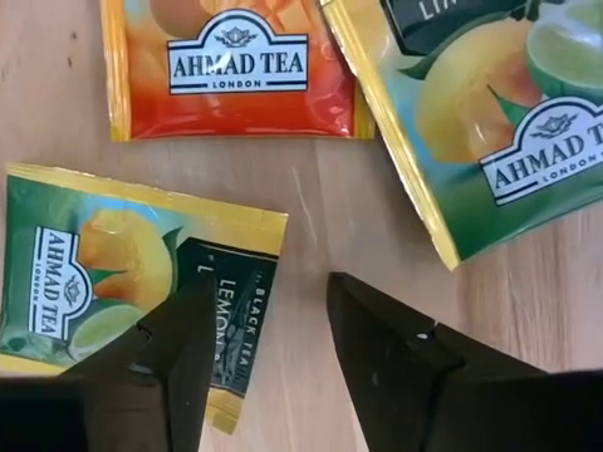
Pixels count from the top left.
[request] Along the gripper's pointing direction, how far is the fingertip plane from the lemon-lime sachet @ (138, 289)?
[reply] 0.6 cm
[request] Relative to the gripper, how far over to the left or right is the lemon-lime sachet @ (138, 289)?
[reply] left 4.0 cm
